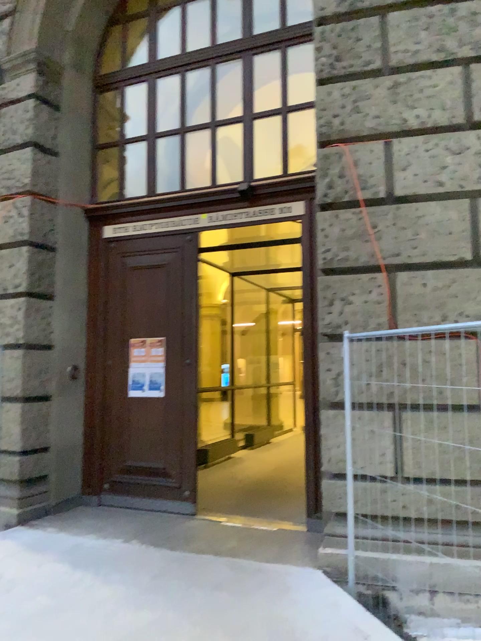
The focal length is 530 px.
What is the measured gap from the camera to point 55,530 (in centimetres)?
464

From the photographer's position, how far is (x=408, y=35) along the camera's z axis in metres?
4.07

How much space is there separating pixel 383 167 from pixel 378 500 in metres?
2.42

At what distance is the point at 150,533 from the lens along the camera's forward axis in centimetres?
457

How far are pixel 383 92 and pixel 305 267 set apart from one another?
57.7 inches

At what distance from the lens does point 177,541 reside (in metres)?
4.38

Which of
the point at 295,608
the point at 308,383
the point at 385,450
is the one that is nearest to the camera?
the point at 295,608

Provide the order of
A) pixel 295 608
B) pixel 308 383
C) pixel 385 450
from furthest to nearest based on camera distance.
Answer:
pixel 308 383 > pixel 385 450 > pixel 295 608

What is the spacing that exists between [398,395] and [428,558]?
100 centimetres

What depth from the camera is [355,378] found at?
12.3 ft

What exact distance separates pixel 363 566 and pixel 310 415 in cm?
105

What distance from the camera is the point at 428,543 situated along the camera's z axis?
357 cm

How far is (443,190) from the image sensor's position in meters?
3.88

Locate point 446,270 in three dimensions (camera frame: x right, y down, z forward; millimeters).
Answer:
(1484, -310, 3832)

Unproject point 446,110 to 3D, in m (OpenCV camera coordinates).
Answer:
(1.53, -1.51, 3.95)

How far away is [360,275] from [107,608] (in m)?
2.78

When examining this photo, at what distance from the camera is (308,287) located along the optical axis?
404cm

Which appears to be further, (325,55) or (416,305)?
(325,55)

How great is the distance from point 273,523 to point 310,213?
273 centimetres

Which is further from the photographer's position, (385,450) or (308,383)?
(308,383)

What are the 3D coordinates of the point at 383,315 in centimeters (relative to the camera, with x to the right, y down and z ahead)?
(105, 1, 391)

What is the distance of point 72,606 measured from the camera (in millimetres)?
3244
